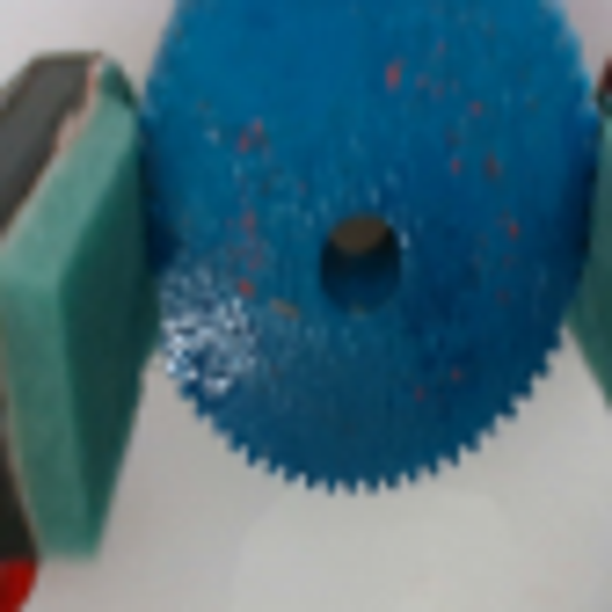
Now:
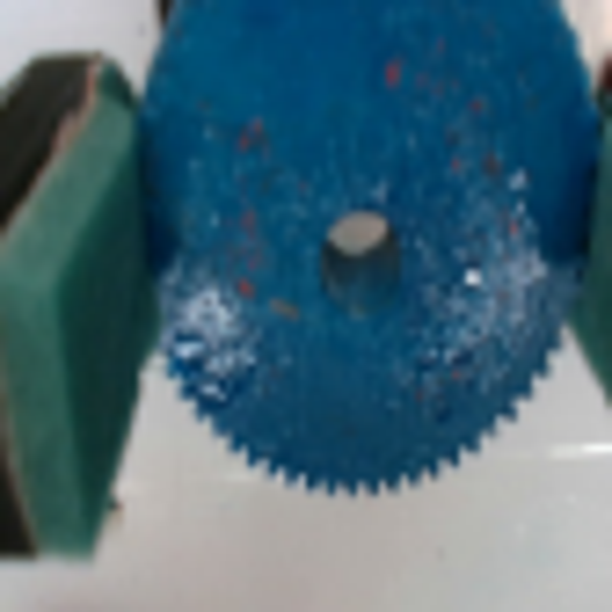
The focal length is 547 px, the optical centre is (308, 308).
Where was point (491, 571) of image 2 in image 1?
out of view
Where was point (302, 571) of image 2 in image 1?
out of view
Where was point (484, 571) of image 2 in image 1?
out of view
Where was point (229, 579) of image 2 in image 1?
out of view
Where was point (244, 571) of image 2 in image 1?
out of view
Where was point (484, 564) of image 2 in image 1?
out of view
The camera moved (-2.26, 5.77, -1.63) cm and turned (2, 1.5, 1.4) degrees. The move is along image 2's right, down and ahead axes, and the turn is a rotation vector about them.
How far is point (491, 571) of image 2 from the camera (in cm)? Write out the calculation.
Match in image 1: out of view, so can't triangulate
Depth by eye ≈ 40.5 cm
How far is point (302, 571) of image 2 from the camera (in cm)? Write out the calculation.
Match in image 1: out of view, so can't triangulate
Depth by eye ≈ 40.8 cm
